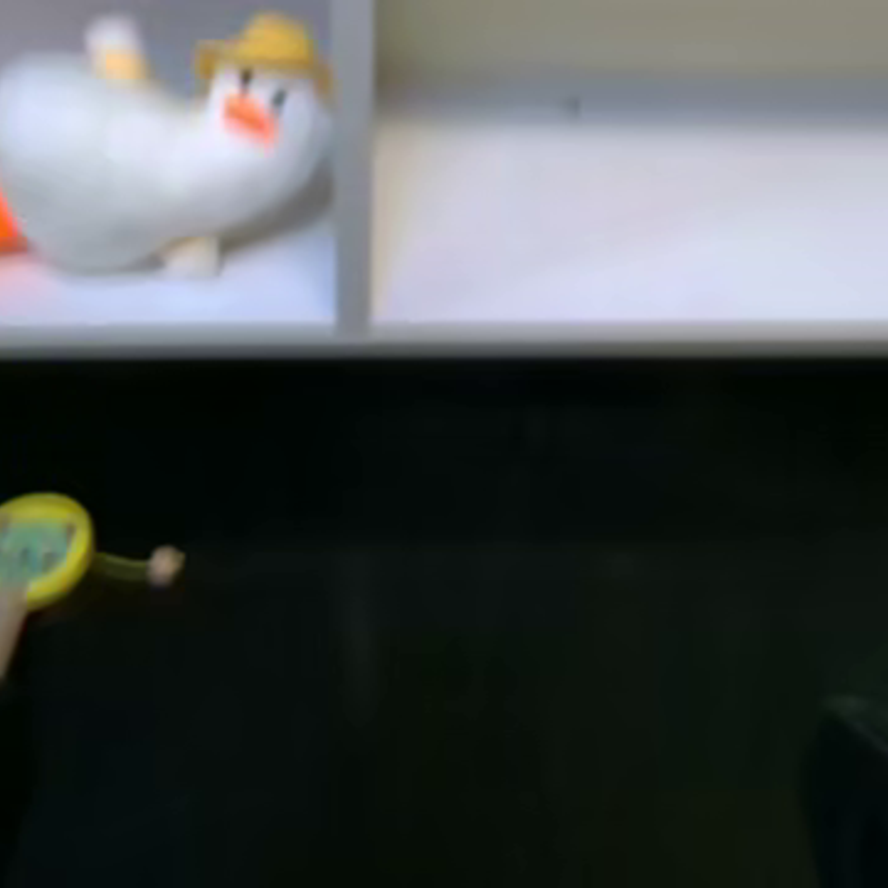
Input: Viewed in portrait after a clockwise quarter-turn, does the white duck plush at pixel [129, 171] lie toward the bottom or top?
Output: top
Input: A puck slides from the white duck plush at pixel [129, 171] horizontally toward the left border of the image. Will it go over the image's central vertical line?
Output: no
